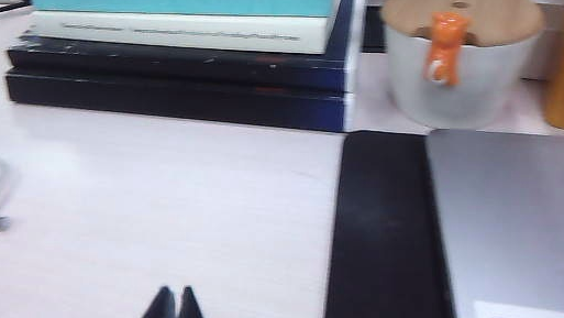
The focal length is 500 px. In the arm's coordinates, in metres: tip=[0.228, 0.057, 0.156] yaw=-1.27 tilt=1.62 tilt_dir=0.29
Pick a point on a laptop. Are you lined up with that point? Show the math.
Laptop: pixel (507, 221)
Spot straight below the gripper: below the image
Gap right in the image ~ 0.146 m
Gap up in the image ~ 0.137 m
Image right, in the arm's axes = (cos(yaw), sin(yaw)) = (cos(-1.27), sin(-1.27)) = (0.296, -0.955)
Image up, in the arm's axes = (-sin(yaw), cos(yaw)) = (0.955, 0.296)
Move = gap right * image right + gap up * image up = 0.146 * (0.296, -0.955) + 0.137 * (0.955, 0.296) = (0.174, -0.099) m
New position = tip + move = (0.228, 0.057) + (0.174, -0.099) = (0.402, -0.042) m
Length of the move = sqrt(0.174**2 + (-0.099)**2) = 0.200 m
Lined up (within 0.02 m)? 0.200 >= 0.02, so no
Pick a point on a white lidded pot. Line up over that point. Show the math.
White lidded pot: pixel (461, 56)
Spot straight below the gripper: below the image
Gap right in the image ~ 0.149 m
Gap up in the image ~ 0.228 m
Image right, in the arm's axes = (cos(yaw), sin(yaw)) = (cos(-1.27), sin(-1.27)) = (0.296, -0.955)
Image up, in the arm's axes = (-sin(yaw), cos(yaw)) = (0.955, 0.296)
Move = gap right * image right + gap up * image up = 0.149 * (0.296, -0.955) + 0.228 * (0.955, 0.296) = (0.262, -0.075) m
New position = tip + move = (0.228, 0.057) + (0.262, -0.075) = (0.490, -0.018) m
Length of the move = sqrt(0.262**2 + (-0.075)**2) = 0.273 m
Lined up before the move (within 0.02 m)? 0.273 >= 0.02, so no
